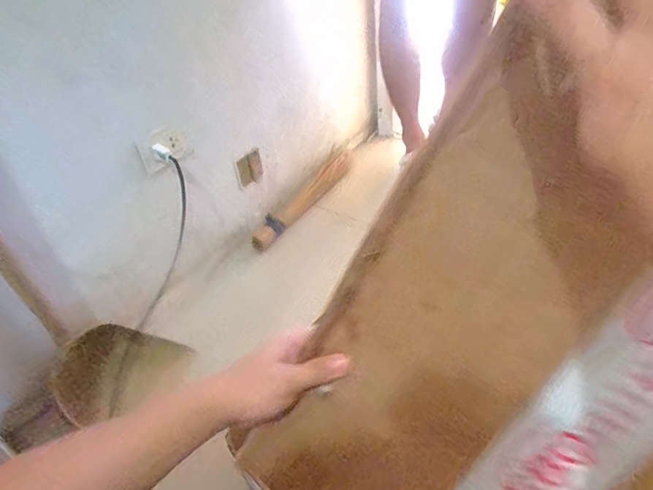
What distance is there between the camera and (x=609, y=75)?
0.647ft

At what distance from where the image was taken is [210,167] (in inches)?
42.73

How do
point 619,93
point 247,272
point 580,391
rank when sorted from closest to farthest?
point 619,93
point 580,391
point 247,272

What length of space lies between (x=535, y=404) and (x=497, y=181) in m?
0.169

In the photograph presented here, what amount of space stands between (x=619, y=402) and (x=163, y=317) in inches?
38.53

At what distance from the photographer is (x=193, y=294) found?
112.0 centimetres

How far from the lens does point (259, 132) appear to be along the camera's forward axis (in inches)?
46.89

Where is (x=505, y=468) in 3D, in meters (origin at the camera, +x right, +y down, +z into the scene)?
(0.140, 0.175, 0.360)

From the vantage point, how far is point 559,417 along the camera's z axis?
1.101ft

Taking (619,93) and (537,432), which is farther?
(537,432)

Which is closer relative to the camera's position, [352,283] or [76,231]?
[352,283]

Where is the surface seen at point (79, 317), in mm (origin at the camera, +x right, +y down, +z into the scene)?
(-562, 163, 1043)

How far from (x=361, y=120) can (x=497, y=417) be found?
1.264 m

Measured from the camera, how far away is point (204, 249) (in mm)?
1121

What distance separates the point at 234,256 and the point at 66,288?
37.8 cm

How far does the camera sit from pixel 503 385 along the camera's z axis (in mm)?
359

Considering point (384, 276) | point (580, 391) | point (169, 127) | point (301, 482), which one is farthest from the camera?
point (169, 127)

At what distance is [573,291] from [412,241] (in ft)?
0.387

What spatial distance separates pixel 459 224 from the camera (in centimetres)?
34.4

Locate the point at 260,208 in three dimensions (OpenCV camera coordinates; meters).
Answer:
(-0.179, -0.098, 1.240)

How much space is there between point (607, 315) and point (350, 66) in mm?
1271

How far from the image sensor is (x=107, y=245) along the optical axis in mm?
1027

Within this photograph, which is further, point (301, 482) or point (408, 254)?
point (301, 482)
